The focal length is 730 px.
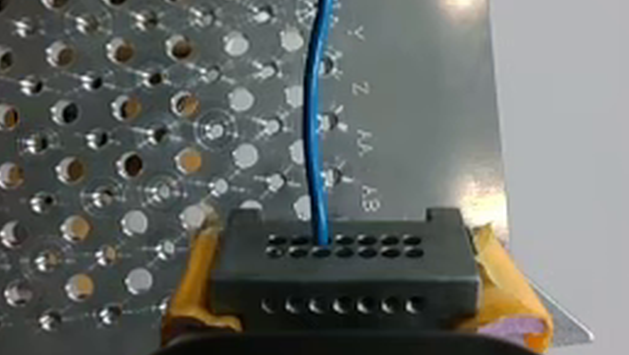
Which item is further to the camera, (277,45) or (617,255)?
(617,255)

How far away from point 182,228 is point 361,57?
0.287ft

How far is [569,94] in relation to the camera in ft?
0.90

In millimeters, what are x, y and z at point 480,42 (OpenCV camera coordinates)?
(60, -49, 265)

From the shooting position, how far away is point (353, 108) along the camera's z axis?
262 mm

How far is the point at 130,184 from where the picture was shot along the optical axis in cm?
25.7

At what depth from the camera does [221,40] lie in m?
0.26

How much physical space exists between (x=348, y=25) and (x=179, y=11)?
6.0 cm

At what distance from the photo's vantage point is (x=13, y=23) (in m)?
0.26

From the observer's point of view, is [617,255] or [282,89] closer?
[282,89]

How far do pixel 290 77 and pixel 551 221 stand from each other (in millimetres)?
114

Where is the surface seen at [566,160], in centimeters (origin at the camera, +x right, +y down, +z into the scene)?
(9.6, -0.7, 27.8)

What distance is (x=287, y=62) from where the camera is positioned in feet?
0.85

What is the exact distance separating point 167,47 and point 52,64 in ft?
0.13

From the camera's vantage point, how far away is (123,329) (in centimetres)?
25.8

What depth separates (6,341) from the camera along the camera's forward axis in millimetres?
256
